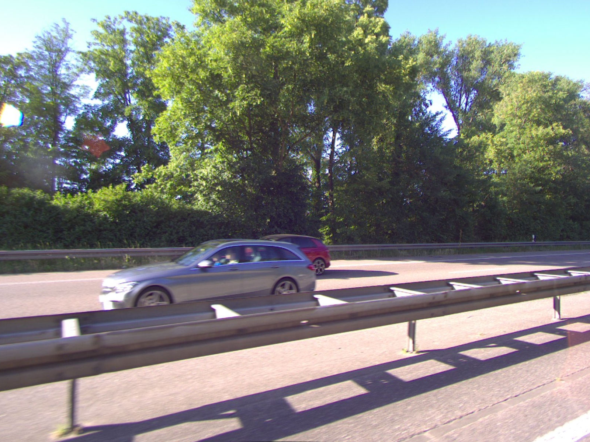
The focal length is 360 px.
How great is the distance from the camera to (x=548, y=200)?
3571 centimetres

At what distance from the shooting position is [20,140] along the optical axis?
34.8 meters

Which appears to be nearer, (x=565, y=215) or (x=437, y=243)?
(x=437, y=243)

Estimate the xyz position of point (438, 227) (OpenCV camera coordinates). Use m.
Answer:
(10.85, 0.46, 27.89)

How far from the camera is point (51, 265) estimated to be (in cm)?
1309

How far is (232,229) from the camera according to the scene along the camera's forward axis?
1987cm

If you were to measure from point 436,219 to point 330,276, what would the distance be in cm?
2133

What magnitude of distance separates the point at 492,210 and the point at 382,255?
16584 millimetres

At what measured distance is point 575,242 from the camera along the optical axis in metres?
35.1

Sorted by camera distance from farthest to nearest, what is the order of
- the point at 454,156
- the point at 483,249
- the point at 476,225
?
the point at 476,225, the point at 483,249, the point at 454,156

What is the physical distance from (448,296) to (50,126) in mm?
35084

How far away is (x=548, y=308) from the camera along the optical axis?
7095 mm

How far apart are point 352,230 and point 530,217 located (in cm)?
2257

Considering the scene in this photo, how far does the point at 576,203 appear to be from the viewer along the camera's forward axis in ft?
136

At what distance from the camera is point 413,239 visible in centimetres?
2651

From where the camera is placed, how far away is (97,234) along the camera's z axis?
52.5 feet

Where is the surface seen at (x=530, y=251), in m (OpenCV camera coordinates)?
(15.99, 2.02, 25.19)

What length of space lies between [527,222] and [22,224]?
37.1 metres

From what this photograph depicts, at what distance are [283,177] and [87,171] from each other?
746 inches

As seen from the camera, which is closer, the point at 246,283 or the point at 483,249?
the point at 246,283

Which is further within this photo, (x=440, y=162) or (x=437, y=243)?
(x=440, y=162)

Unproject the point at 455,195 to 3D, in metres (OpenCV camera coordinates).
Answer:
(11.60, -1.81, 26.67)

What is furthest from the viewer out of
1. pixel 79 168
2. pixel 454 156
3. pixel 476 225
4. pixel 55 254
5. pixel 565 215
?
pixel 565 215
